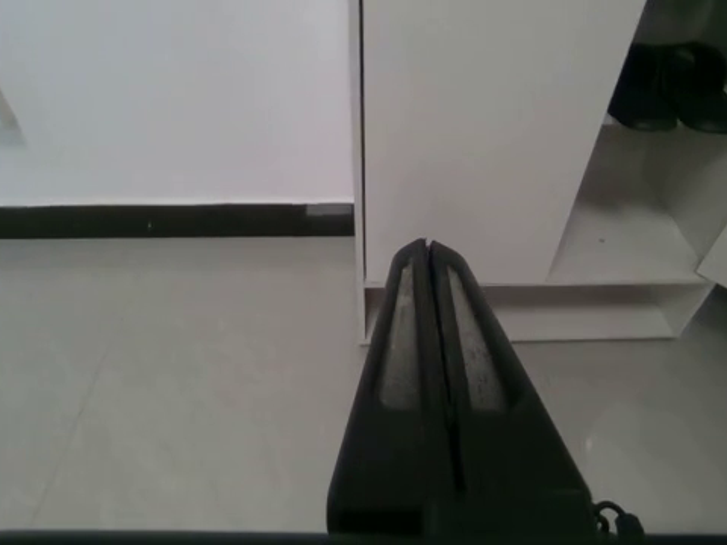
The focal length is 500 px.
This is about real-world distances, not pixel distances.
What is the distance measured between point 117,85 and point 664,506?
108.2cm

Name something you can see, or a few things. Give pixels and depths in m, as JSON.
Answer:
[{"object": "grey tiled floor", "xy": [131, 394], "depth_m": 0.821}]

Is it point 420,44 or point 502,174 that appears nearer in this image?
point 420,44

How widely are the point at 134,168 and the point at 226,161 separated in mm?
179

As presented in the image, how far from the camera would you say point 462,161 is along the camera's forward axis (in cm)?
59.9

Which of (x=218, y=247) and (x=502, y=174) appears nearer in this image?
(x=502, y=174)

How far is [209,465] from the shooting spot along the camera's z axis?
0.739 meters

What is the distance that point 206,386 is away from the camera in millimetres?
826

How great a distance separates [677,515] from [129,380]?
0.864 meters

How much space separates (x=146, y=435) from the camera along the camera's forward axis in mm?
772

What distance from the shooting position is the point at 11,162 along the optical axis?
95.7cm

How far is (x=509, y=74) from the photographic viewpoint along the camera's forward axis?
524mm

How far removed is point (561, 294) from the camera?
904 millimetres

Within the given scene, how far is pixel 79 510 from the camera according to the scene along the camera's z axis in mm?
703

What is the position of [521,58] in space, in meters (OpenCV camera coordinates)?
(0.166, -0.224, 0.511)

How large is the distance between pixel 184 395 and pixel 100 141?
0.492 metres

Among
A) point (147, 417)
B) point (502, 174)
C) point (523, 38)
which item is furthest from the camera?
point (147, 417)

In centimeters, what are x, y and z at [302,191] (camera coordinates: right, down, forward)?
(-12.2, -16.3, 100.2)
